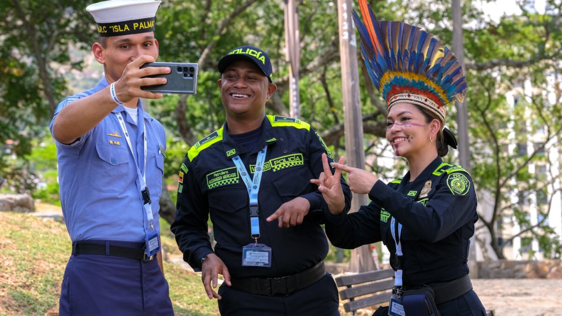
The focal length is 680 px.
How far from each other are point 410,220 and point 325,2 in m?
14.8

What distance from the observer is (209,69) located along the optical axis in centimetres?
1706

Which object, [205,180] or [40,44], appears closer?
[205,180]

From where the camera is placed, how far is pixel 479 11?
17.2 metres

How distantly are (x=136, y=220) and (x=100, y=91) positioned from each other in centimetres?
67

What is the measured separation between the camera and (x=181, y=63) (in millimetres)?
2738

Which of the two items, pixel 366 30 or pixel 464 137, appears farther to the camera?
pixel 464 137

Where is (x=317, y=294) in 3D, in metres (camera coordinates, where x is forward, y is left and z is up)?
(3.59, -0.19, -0.72)

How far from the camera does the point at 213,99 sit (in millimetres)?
19531

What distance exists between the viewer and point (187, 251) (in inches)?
146

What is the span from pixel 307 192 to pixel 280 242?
0.33 m

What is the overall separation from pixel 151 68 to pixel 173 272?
24.7 ft

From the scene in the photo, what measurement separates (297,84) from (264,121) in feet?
26.9

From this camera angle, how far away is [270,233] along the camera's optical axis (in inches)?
140

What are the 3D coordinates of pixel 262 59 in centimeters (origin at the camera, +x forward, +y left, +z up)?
(377, 10, 54)

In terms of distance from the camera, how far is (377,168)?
2047 cm

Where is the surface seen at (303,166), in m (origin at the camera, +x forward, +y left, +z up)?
(3.73, -0.12, -0.05)

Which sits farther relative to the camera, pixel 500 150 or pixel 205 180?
pixel 500 150

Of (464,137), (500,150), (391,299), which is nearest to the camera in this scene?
(391,299)

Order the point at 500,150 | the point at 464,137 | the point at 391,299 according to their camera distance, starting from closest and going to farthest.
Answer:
the point at 391,299
the point at 464,137
the point at 500,150

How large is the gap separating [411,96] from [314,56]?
600 inches

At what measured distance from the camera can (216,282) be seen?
3.41 meters

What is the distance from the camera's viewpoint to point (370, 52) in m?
3.76
